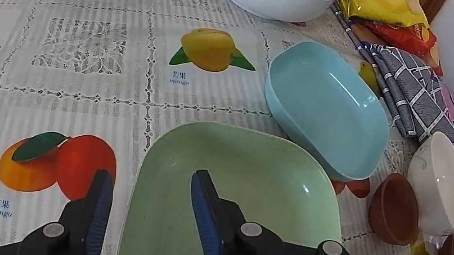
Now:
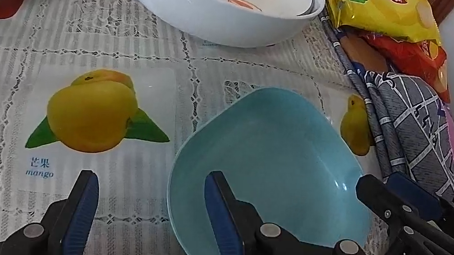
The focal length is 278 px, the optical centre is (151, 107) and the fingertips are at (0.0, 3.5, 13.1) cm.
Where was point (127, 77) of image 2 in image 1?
[224, 32]
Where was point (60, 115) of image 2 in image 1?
[191, 46]
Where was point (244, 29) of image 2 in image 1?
[293, 6]
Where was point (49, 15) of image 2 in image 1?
out of view
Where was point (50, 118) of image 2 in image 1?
[184, 48]
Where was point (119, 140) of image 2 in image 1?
[227, 66]
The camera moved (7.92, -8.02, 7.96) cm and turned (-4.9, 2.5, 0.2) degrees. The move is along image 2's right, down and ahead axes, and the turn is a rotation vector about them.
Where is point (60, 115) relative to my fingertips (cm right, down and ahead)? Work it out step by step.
In image 1: (191, 46)
Lens distortion: small
With the camera's turn undone = (191, 46) rotated by (4.9, -2.5, -0.2) degrees = (179, 21)
Shift in x = 179 - 60 = 119 px
Pixels from centre = 179 - 151 = 28 px
Depth = (focal length * move right - pixels from centre * move ahead) / shift = (278 * 7.92 - 28 * 7.96) / 119 = (2201.76 - 222.88) / 119 = 1978.88 / 119 = 16.6 cm
Right of the camera: about -5.7 cm
Down from the camera: about 0.5 cm
From the fingertips = (right, down, depth) - fingertips = (-5.7, 0.5, 16.6) - (0.0, 3.5, 13.1) = (-5.7, -3.0, 3.5) cm
Between the fingers? no
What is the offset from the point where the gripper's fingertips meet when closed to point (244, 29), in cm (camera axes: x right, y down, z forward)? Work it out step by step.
In image 1: (293, 6)
Lens distortion: too large to triangulate
Depth by eye: about 17.7 cm
Right of the camera: about 6.3 cm
Down from the camera: about -5.4 cm
From the fingertips = (right, down, depth) - fingertips = (6.3, -5.4, 17.7) - (0.0, 3.5, 13.1) = (6.3, -8.9, 4.6) cm
Between the fingers? no
